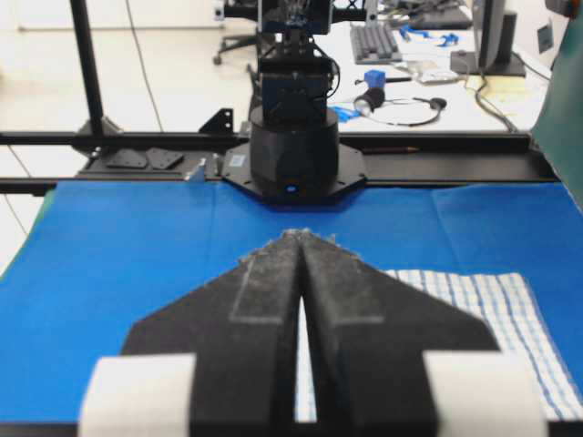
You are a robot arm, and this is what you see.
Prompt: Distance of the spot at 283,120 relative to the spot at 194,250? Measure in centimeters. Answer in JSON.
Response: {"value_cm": 19.0}

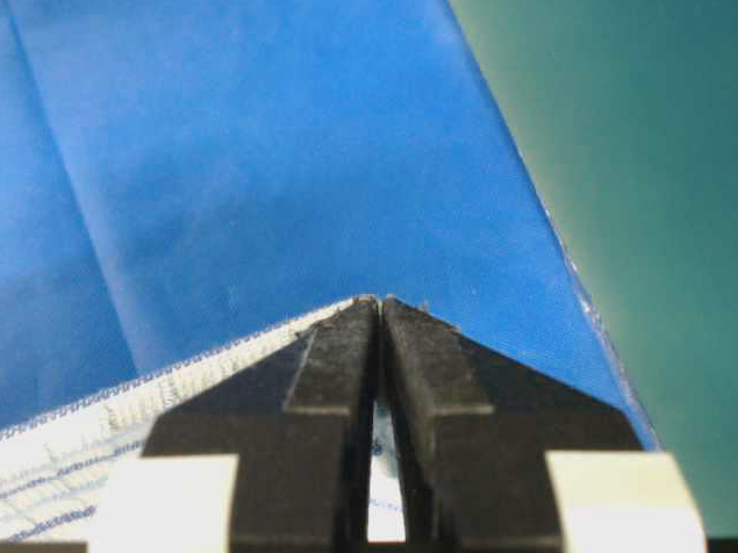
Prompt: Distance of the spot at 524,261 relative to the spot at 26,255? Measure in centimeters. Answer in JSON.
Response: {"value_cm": 18.9}

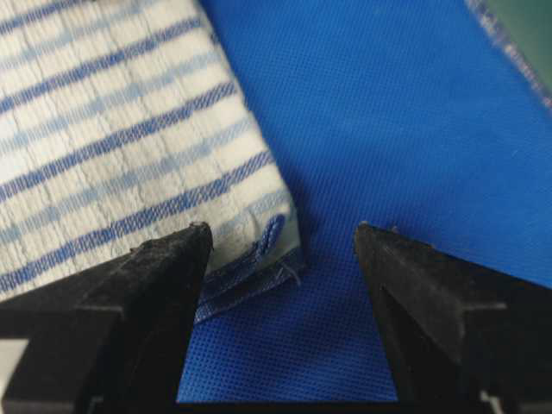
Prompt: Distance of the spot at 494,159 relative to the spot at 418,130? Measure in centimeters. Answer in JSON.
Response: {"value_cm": 2.7}

